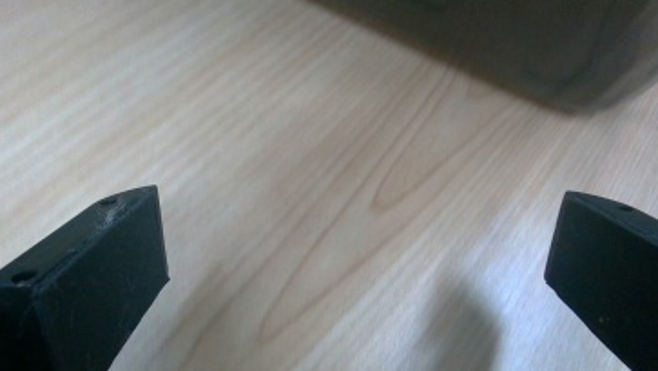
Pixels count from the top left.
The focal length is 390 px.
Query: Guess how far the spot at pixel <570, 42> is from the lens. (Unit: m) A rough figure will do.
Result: Roughly 0.14 m from the viewpoint.
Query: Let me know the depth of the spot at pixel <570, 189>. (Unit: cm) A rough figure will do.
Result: It's roughly 13 cm from the lens.
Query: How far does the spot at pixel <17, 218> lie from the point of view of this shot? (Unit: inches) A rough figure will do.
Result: 4 in.
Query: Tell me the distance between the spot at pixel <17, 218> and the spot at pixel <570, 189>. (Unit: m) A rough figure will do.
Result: Straight line: 0.17 m.
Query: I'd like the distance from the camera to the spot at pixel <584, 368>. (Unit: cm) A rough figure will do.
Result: I'd say 11 cm.
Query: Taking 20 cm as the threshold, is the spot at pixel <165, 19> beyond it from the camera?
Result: no
